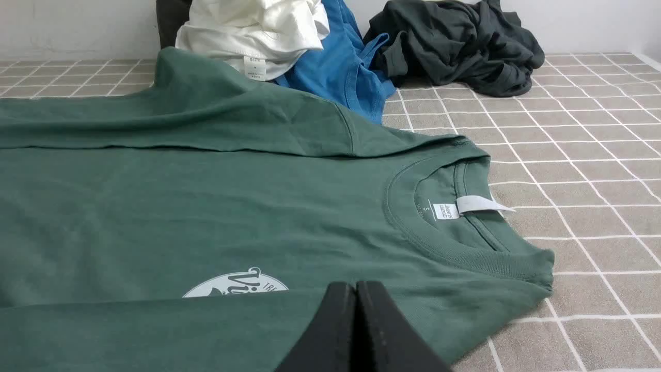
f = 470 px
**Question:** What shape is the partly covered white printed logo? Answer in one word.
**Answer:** Round

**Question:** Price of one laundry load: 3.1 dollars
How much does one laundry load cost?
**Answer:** 3.1 dollars

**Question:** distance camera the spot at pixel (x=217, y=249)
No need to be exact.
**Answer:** Roughly 35 cm

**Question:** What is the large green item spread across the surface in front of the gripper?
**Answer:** It is a shirt.

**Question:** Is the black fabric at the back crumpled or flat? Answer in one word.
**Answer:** Crumpled

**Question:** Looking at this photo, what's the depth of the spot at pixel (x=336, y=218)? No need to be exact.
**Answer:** Roughly 38 cm

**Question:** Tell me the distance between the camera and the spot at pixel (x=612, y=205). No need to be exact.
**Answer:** Roughly 41 cm

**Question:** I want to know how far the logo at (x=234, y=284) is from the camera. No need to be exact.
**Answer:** Roughly 32 cm

